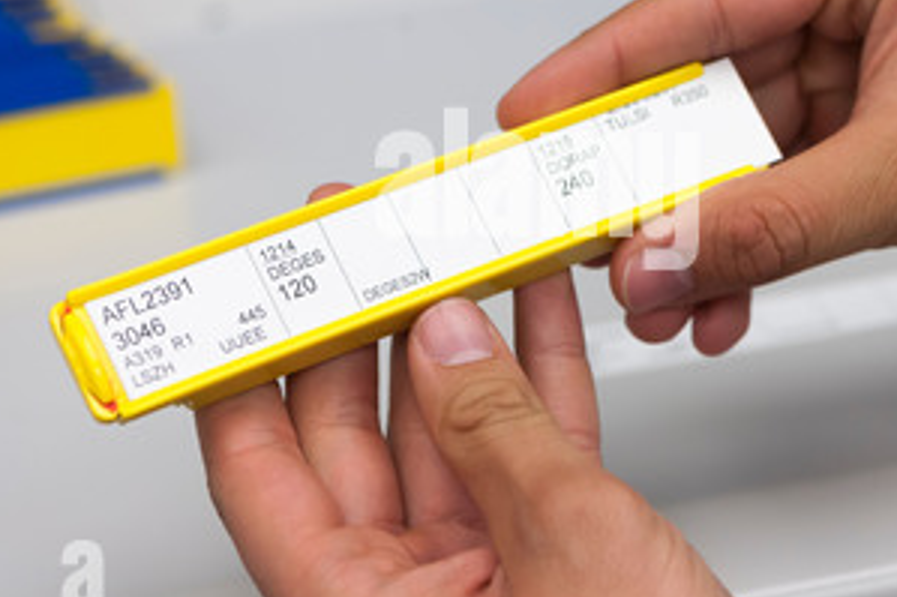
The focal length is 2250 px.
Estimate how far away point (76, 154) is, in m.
0.690
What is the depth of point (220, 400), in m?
0.501
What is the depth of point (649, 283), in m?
0.522
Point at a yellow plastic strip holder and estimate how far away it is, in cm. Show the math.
Location: (406, 247)
Endpoints: (70, 367), (754, 109)
Span in the image = sqrt((754 - 70)^2 + (367 - 109)^2) = 731 px
Physical span ≈ 16.3 cm
Distance = focal length * physical span / span in the image = 2250 * 16.3 / 731 = 50.2 cm
